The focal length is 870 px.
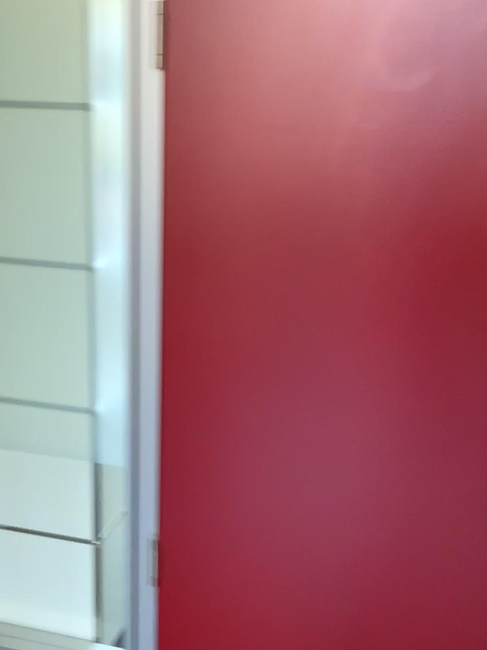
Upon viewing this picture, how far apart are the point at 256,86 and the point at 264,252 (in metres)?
0.32

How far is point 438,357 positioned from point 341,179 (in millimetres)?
390

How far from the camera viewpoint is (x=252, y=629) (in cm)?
196

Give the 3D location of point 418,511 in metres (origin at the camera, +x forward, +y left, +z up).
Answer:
(1.79, -0.36, -0.38)

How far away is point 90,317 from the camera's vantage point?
6.56 feet

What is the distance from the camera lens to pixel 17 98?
6.21 ft

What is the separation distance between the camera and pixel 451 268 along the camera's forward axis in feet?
5.44

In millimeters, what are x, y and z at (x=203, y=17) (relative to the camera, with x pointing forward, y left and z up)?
(1649, 76, 583)

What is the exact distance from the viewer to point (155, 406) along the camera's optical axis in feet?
6.16

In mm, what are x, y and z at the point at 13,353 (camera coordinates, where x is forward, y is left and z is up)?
(2045, 550, -68)

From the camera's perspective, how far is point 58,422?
82.0 inches

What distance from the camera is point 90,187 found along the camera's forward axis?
1906mm

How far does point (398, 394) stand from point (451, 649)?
57 cm

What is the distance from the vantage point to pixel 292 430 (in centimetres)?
181

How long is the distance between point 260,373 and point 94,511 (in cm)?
66

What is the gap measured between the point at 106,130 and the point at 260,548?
0.96 m

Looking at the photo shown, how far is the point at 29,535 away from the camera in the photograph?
2.17 meters

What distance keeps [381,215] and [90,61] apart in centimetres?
70
